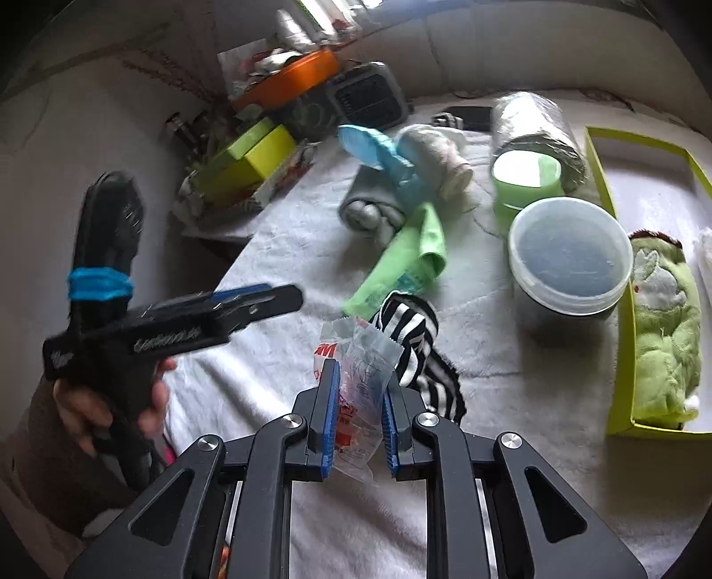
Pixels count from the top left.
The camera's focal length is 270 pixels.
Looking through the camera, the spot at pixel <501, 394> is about 13cm away.
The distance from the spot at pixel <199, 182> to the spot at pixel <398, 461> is 77cm.
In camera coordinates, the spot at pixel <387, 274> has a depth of 21cm.
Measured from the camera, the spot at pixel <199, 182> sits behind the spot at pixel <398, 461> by 54cm.
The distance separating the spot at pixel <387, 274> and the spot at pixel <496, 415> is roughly 13cm.
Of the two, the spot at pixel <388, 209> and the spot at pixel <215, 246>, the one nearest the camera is the spot at pixel <388, 209>.
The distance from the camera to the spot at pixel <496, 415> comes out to 13cm.
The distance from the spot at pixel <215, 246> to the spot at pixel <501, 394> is 112cm.
